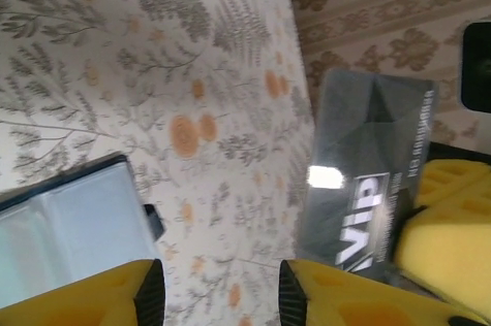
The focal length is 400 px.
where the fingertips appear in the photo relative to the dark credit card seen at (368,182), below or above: below
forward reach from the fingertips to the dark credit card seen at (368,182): 1 inch
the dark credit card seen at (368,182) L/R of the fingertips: right
